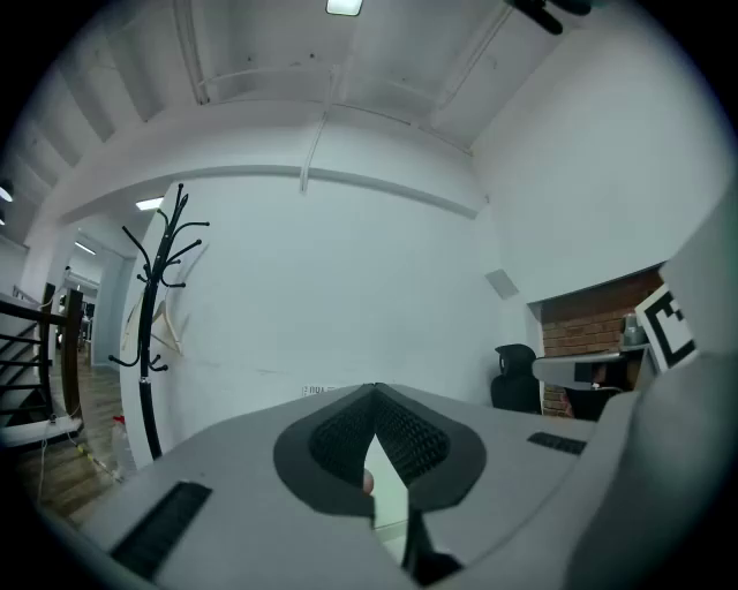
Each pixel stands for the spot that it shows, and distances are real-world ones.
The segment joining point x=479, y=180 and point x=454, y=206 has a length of 55cm.
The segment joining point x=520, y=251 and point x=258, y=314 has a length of 155cm.
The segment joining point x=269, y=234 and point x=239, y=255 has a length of 18cm.
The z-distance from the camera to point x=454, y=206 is 111cm.
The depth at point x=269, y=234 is 78cm.
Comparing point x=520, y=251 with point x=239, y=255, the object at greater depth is point x=520, y=251.
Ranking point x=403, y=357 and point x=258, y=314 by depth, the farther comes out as point x=403, y=357.
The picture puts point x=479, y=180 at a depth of 125cm.
